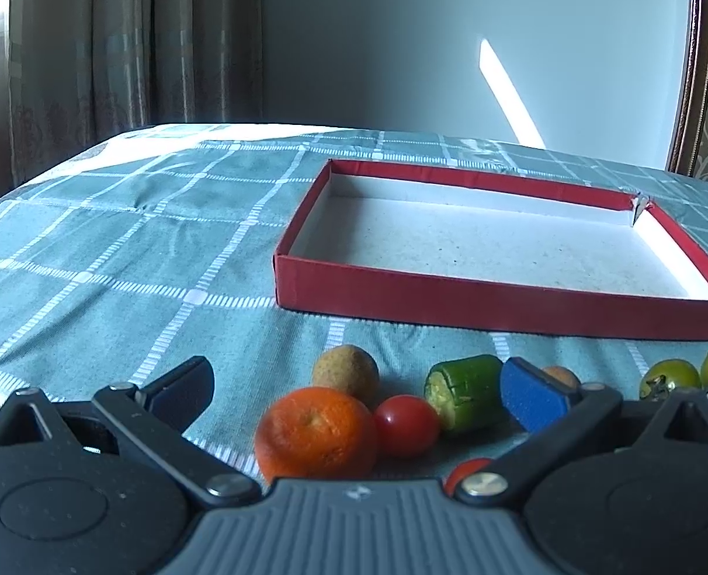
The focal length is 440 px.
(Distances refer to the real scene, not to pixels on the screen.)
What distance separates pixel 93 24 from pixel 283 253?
0.82 metres

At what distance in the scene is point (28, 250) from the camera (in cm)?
27.9

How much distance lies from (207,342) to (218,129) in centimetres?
51.0

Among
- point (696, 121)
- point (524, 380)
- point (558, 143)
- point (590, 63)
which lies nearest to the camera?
point (524, 380)

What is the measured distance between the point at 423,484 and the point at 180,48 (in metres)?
1.08

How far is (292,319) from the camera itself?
238 millimetres

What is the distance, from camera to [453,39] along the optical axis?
1.00 metres

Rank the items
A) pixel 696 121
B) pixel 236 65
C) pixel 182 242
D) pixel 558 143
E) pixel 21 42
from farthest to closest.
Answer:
pixel 236 65, pixel 558 143, pixel 696 121, pixel 21 42, pixel 182 242

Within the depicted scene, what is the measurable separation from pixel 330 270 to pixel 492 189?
0.723ft

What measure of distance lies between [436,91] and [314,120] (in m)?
0.39

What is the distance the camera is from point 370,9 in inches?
40.79

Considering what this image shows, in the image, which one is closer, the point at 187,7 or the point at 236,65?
the point at 187,7

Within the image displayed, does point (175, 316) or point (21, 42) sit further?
point (21, 42)

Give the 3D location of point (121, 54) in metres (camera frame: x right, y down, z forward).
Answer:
(-0.479, -0.464, 0.701)

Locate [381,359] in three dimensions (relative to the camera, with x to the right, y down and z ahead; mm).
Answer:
(14, 36, 217)

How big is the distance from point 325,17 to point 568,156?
0.85 metres

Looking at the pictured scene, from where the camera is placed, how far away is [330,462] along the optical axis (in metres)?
0.13

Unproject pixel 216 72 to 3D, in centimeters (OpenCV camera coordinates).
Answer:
(-39.3, -60.3, 108.1)

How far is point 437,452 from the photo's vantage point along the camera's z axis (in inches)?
6.62

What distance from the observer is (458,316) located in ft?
0.76

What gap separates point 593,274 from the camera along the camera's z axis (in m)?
0.30

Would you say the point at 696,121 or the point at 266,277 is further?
the point at 696,121

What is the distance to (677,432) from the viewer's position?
0.256ft
